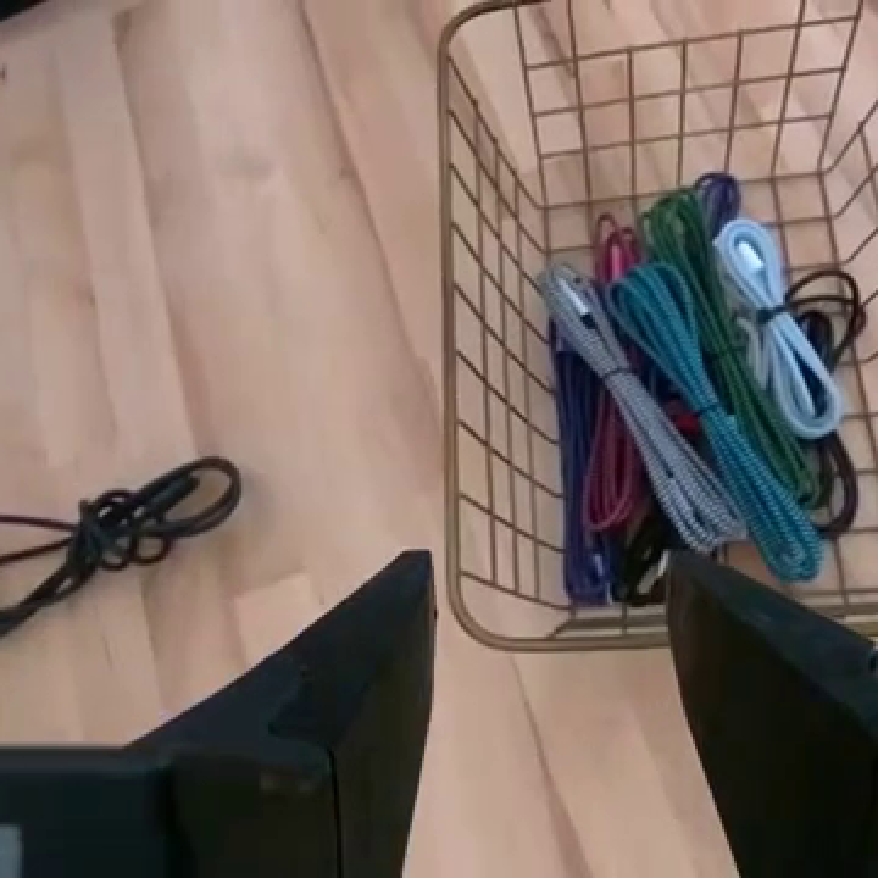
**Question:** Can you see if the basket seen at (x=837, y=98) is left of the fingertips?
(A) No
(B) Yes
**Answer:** (A) No

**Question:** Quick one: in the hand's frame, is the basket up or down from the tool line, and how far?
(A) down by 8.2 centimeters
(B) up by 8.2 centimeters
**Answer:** (B) up by 8.2 centimeters

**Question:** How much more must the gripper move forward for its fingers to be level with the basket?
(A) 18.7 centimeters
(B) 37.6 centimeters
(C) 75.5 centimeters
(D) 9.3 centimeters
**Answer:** (B) 37.6 centimeters

